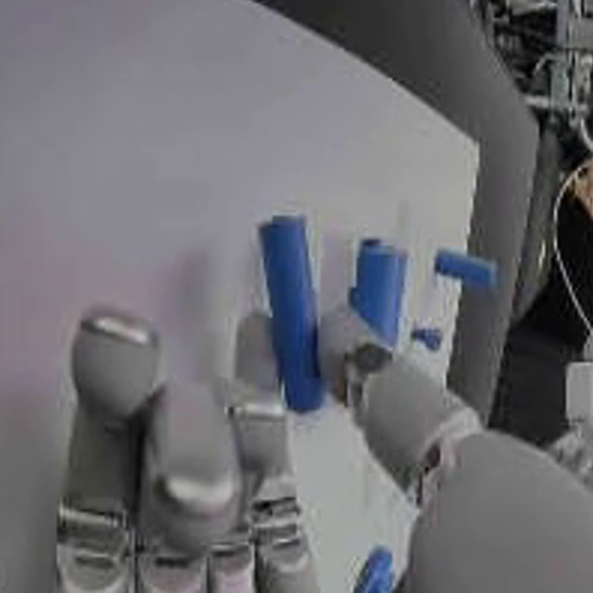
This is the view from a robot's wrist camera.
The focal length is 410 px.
**Can you estimate how far point (453, 133) is from point (139, 172), in m? Just the number.**
0.247

**is point (25, 468) more distant from the lens than point (420, 300)**
nope

**I want to know how far point (178, 7) is from the camera. [m] Just the number.**
0.110

**Of point (253, 229) and point (453, 133), is the latter farther from the camera?**
yep

**Is point (357, 573) nearer to the camera than point (139, 172), or the other way round?**
point (139, 172)

